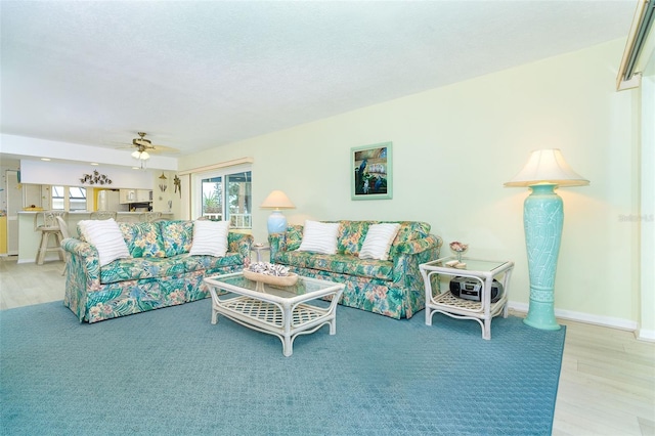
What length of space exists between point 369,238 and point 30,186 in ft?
26.8

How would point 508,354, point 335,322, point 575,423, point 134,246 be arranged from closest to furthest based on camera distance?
point 575,423
point 508,354
point 335,322
point 134,246

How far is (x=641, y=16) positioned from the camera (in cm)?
168

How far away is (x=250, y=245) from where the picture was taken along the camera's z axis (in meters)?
3.82

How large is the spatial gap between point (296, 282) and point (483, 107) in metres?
2.48

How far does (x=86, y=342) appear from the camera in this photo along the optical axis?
2.26 m

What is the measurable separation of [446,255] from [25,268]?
684cm

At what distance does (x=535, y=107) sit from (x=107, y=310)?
165 inches

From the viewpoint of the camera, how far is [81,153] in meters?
5.82

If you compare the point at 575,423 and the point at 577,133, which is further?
the point at 577,133

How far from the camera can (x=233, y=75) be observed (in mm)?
3004

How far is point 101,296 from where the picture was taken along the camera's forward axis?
2691 mm

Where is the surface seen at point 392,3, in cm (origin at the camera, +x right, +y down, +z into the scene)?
(41, -136, 199)

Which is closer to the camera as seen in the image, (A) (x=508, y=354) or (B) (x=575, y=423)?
(B) (x=575, y=423)

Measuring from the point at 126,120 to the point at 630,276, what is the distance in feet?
19.1

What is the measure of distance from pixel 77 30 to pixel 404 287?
3.15 metres

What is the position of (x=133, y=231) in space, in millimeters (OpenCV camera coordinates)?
(-2183, 155, 3521)

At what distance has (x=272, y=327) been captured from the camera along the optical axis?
2.14 metres

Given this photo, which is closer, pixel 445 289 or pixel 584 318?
pixel 584 318

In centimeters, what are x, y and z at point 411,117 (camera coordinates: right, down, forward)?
(97, -116, 359)

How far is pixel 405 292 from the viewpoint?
2717 mm

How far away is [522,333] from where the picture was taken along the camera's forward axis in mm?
2408

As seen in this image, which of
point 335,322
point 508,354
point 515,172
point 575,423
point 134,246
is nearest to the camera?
point 575,423
